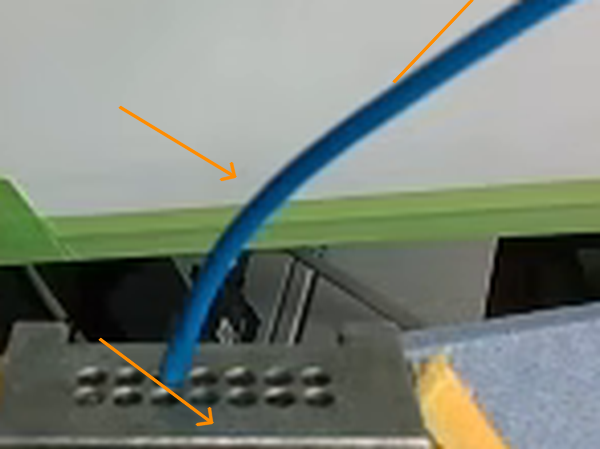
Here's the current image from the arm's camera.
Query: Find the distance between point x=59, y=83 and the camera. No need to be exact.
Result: Approximately 39 centimetres.
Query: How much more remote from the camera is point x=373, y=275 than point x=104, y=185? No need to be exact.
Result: Approximately 56 centimetres.
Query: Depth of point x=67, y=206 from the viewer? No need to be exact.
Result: Approximately 44 centimetres.
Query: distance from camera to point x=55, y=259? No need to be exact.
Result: Approximately 47 centimetres.
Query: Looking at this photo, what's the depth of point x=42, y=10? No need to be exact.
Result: Approximately 36 centimetres.
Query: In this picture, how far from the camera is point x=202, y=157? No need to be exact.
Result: Approximately 39 centimetres.
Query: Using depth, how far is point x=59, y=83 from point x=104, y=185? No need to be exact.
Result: Approximately 5 centimetres.
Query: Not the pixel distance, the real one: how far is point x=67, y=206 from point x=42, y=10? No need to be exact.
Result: Approximately 9 centimetres.
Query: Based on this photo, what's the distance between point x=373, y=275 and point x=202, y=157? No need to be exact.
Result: Approximately 60 centimetres.
